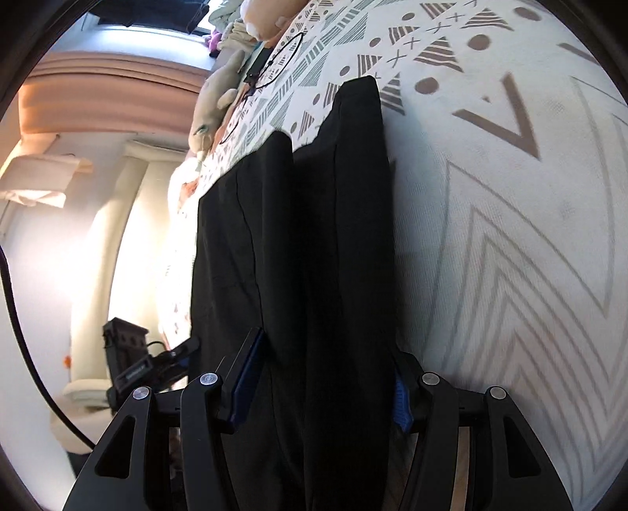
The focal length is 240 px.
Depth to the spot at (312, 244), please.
128 millimeters
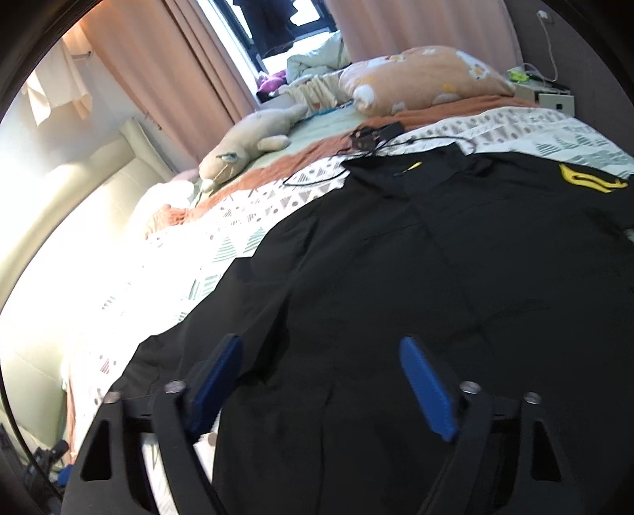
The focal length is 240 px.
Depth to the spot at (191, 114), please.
1102 millimeters
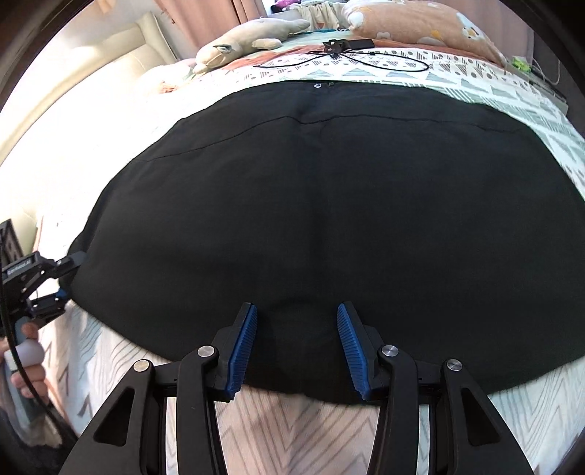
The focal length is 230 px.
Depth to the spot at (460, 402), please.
43 millimeters
